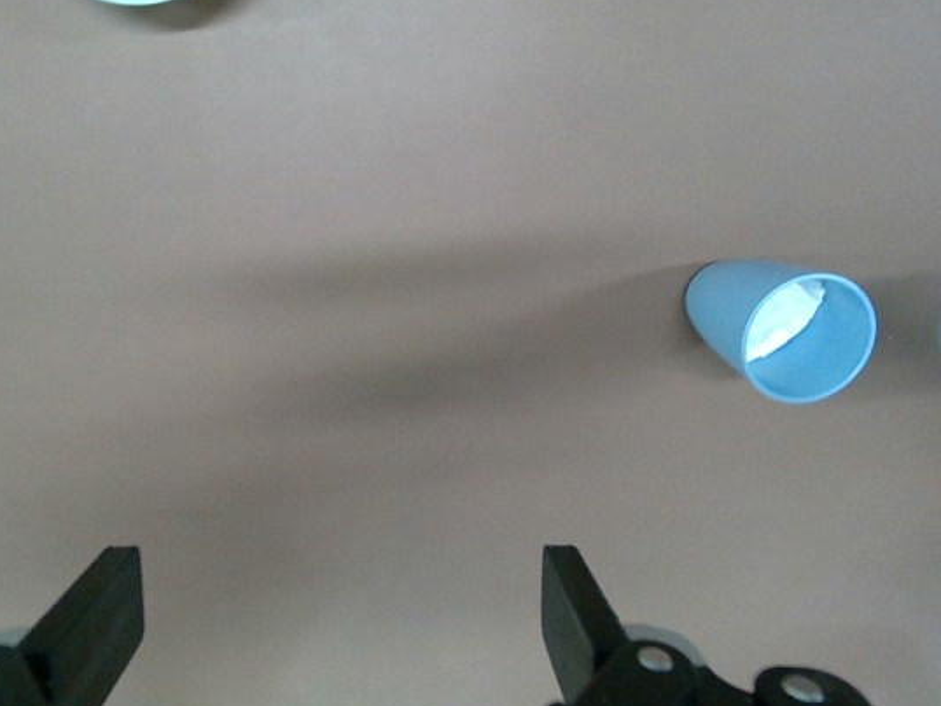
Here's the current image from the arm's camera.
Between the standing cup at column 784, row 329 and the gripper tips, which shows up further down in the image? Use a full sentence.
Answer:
In the image, the gripper tips appear further down.
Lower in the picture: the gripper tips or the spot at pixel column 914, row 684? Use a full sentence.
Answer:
In the picture, the spot at pixel column 914, row 684 appears lower than the gripper tips.
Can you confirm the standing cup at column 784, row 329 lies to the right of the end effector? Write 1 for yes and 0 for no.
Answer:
1
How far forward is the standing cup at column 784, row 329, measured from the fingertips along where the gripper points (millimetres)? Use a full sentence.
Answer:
For the fingertips to be even with the standing cup at column 784, row 329, the arm must advance 298 millimetres.
